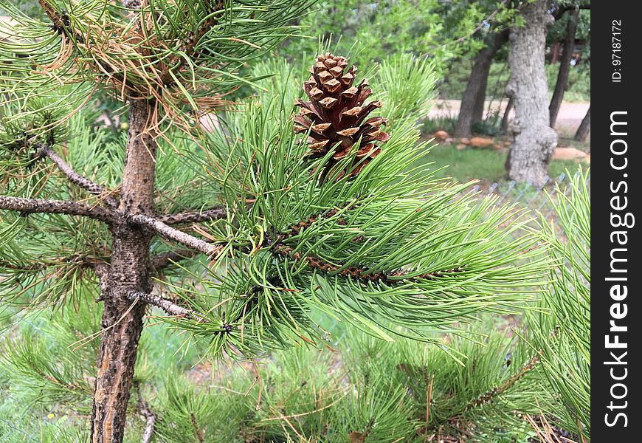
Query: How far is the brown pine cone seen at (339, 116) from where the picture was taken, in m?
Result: ~0.480 m.
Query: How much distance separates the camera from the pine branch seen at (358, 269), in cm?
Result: ~46.2 cm.
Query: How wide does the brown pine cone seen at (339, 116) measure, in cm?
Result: ~6.4 cm.
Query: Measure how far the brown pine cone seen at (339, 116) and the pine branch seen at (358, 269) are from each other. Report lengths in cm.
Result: ~11.0 cm.
